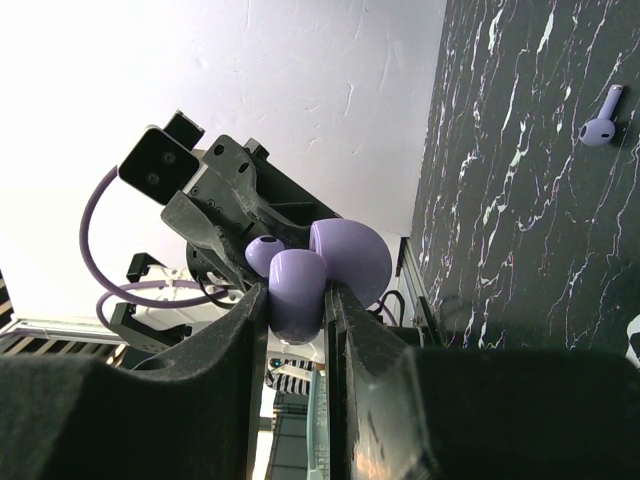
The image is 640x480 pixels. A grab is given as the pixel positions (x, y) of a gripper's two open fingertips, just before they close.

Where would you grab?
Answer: [[590, 182], [630, 42]]

